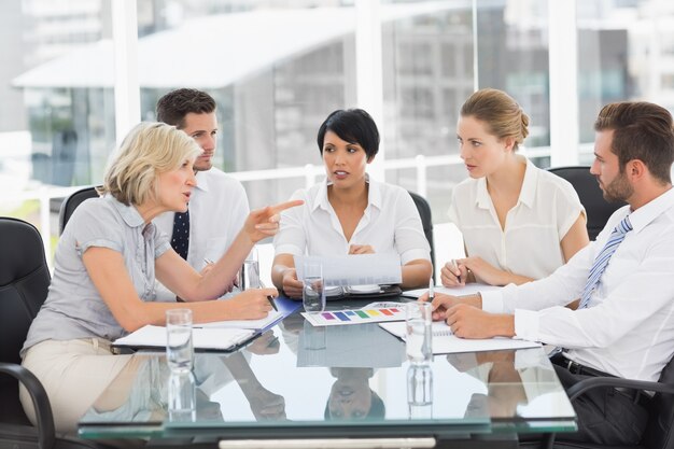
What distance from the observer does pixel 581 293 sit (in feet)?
9.81

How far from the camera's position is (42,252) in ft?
10.1

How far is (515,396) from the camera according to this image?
6.50ft

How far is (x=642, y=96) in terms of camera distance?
23.8ft

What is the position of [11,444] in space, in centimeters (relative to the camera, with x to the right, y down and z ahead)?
(-87, 59, 255)

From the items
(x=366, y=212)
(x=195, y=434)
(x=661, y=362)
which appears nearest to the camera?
(x=195, y=434)

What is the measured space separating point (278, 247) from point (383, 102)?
141 inches

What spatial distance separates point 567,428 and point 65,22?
4727mm

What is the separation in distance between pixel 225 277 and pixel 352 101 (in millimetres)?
3870

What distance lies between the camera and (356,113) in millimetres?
3697

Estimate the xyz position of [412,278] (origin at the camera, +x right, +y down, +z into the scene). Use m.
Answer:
(0.27, 0.19, 3.37)

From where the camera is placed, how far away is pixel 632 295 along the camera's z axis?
248 centimetres

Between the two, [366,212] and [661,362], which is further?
[366,212]

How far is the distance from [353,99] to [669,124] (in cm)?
425

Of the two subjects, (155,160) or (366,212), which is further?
(366,212)

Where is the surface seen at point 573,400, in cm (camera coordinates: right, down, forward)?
(58, 43, 234)

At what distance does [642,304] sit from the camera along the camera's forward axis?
97.3 inches

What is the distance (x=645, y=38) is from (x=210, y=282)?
5201 millimetres

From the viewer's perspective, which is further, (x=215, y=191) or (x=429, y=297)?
(x=215, y=191)

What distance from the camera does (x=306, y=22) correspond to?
6.65 metres

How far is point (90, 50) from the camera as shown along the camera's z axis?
5.83m

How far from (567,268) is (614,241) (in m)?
0.30

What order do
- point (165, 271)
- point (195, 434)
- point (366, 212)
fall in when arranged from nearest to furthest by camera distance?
point (195, 434), point (165, 271), point (366, 212)
